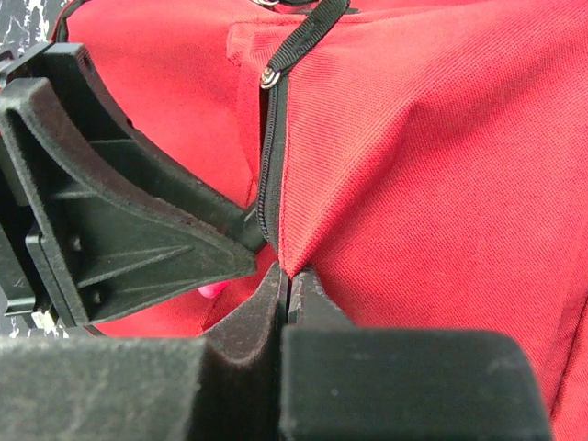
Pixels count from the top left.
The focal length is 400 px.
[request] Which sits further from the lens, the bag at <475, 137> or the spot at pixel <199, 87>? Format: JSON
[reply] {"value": "spot at pixel <199, 87>"}
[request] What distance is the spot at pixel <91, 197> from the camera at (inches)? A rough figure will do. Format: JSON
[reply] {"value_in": 6}
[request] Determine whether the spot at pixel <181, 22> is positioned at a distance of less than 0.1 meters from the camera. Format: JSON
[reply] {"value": false}
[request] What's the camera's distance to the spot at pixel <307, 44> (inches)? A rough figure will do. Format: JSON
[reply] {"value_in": 6}
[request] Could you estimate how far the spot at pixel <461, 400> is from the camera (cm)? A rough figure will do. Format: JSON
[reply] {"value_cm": 3}
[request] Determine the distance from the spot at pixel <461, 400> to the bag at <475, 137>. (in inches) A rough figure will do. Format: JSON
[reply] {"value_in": 6}
